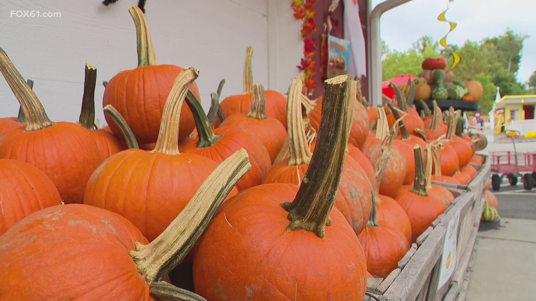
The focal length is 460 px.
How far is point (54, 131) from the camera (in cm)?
83.2
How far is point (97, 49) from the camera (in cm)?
175.8
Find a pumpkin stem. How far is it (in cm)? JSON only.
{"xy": [322, 161], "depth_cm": 59.0}
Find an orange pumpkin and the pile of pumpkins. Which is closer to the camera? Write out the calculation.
Orange pumpkin: pixel (145, 90), depth: about 95.1 cm
Pile of pumpkins: pixel (442, 83), depth: about 388.9 cm
Depths: 95.1 < 388.9
Answer: orange pumpkin
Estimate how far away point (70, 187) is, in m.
0.818
